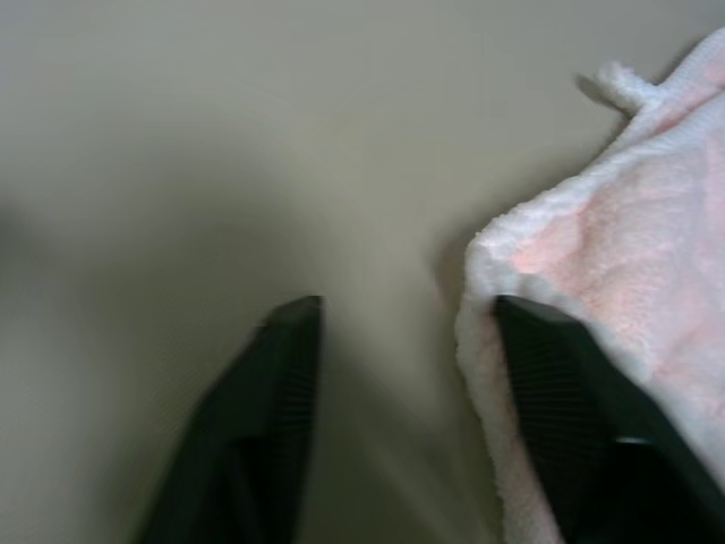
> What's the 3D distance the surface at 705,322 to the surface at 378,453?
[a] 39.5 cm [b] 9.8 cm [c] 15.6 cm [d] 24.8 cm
b
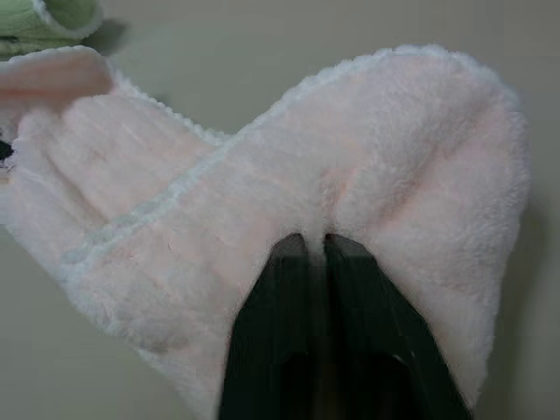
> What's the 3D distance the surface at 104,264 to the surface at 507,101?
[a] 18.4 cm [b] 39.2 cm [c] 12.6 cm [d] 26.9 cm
c
